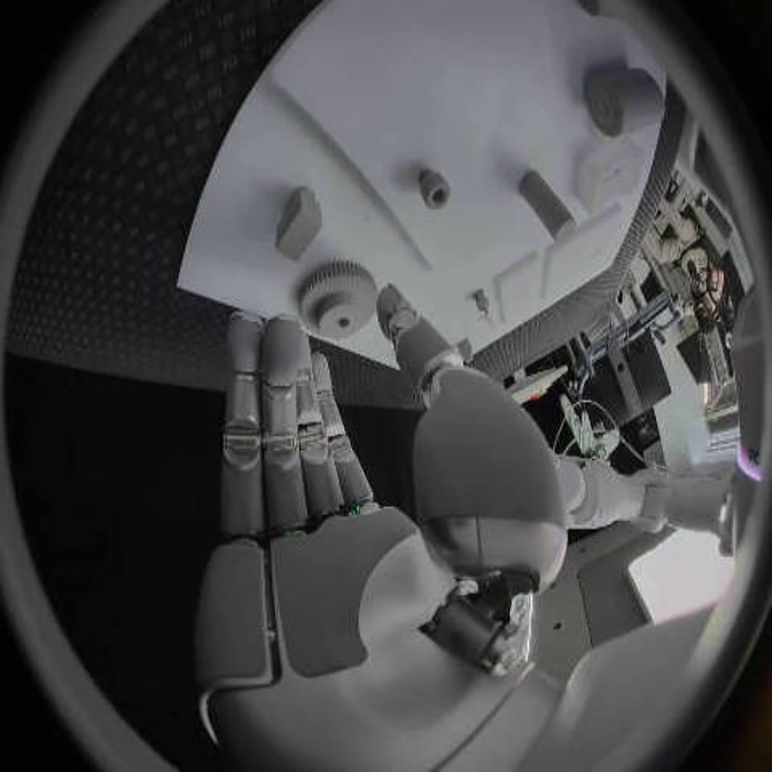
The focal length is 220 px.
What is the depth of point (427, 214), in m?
0.105
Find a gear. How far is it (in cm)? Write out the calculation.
Pixel: (335, 298)
Edges: (316, 268), (358, 330)
Apparent span = √((358 - 316)² + (330 - 268)²) = 75 px
Actual span ≈ 5.0 cm
Distance from the camera = focal length · actual span / apparent span = 220 · 5.0 / 75 = 14.7 cm
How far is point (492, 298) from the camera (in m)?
0.222
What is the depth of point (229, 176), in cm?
6.5
